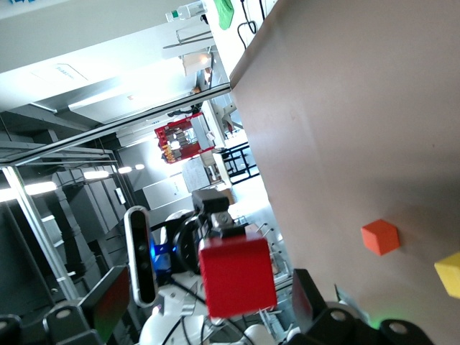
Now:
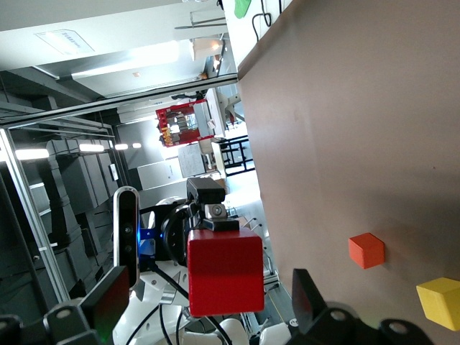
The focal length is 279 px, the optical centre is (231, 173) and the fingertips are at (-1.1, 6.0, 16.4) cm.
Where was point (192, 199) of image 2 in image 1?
[199, 210]
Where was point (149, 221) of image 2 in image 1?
[161, 237]
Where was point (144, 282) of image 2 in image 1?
[163, 296]
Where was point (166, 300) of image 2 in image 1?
[187, 312]
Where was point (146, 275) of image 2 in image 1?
[164, 289]
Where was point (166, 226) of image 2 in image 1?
[178, 240]
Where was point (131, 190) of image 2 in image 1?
[140, 209]
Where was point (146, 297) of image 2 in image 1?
[167, 310]
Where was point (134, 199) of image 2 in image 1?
[143, 218]
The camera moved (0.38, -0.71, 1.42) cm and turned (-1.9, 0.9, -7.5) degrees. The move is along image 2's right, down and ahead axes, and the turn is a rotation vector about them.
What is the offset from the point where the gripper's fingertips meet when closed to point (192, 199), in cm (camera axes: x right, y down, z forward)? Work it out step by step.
Match in image 1: (199, 210)
Lens distortion: small
With the camera's turn undone = (199, 210) rotated by (1.9, -0.9, 7.5) degrees = (191, 196)
Shift in y = 196 − 199 = -3 px, too small to triangulate
Estimated depth ≈ 29.5 cm
Right of the camera = (x − centre x) × depth ÷ focal length = (192 − 231) × 29.5 ÷ 279 = -4.1 cm
Down from the camera = (y − centre y) × depth ÷ focal length = (199 − 173) × 29.5 ÷ 279 = 2.7 cm
Offset = (right, down, depth) − fingertips = (-4.1, 2.7, 29.5) − (-1.1, 6.0, 16.4) = (-3.0, -3.3, 13.1) cm
Would the fingertips close on that exact spot? no
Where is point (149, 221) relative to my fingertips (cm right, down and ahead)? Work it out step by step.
Match in image 1: (161, 237)
Lens distortion: small
With the camera's turn undone = (161, 237) rotated by (1.9, -0.9, 7.5) degrees = (150, 218)
Shift in y = 218 − 221 = -3 px, too small to triangulate
Estimated depth ≈ 37.0 cm
Right of the camera = (x − centre x) × depth ÷ focal length = (149 − 231) × 37.0 ÷ 279 = -10.9 cm
Down from the camera = (y − centre y) × depth ÷ focal length = (221 − 173) × 37.0 ÷ 279 = 6.4 cm
Offset = (right, down, depth) − fingertips = (-10.9, 6.4, 37.0) − (-1.1, 6.0, 16.4) = (-9.8, 0.4, 20.6) cm
Would the fingertips close on that exact spot? no
